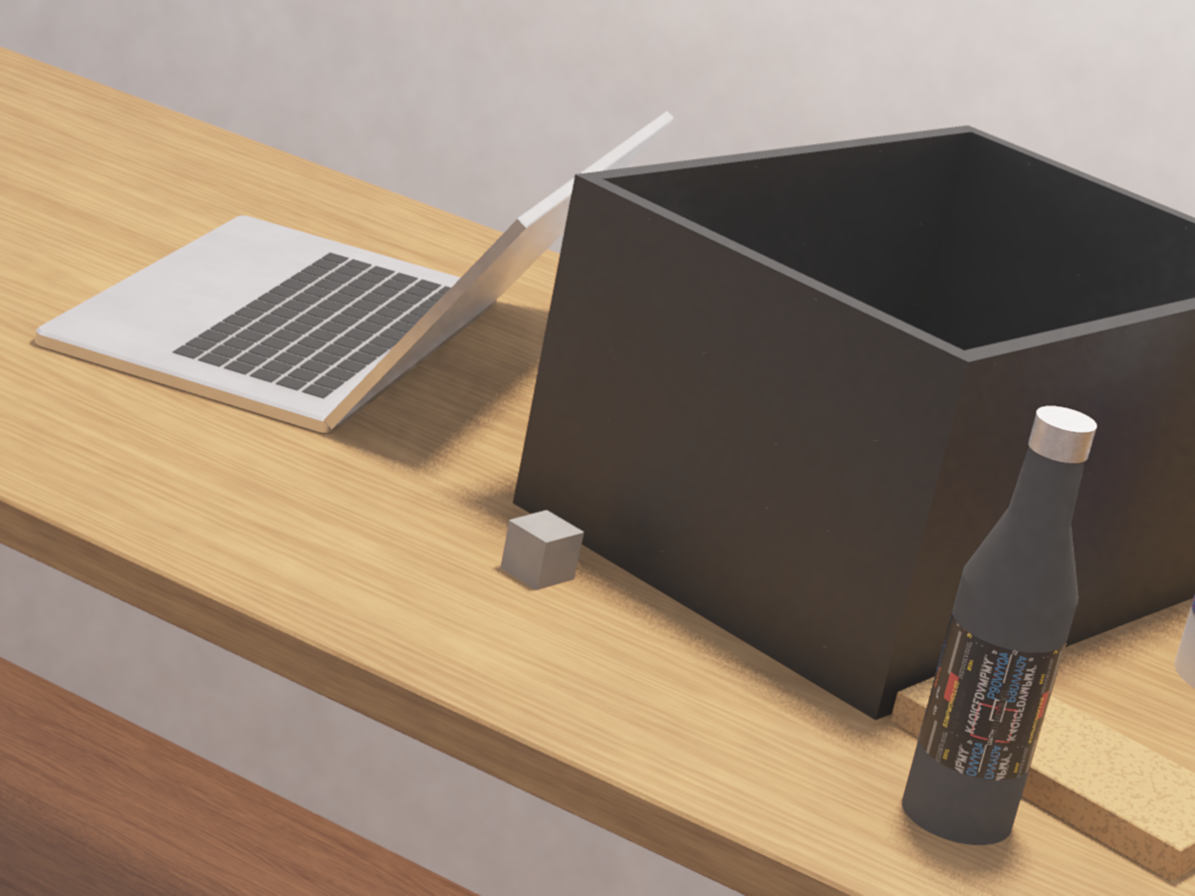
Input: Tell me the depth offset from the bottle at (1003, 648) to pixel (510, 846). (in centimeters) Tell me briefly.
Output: 144 cm more distance.
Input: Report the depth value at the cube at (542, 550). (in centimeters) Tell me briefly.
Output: Close to 151 cm.
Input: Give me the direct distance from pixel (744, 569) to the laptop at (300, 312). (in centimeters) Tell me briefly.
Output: ~47 cm
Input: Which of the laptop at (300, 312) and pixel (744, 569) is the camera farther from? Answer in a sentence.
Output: The laptop at (300, 312) is the more distant one.
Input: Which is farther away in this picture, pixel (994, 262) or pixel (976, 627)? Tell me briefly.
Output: pixel (994, 262)
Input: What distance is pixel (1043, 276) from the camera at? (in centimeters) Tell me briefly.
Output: Roughly 179 cm.
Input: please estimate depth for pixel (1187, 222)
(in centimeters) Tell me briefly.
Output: Approximately 170 cm.
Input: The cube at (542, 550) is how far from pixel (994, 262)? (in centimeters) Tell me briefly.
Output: roughly 47 cm
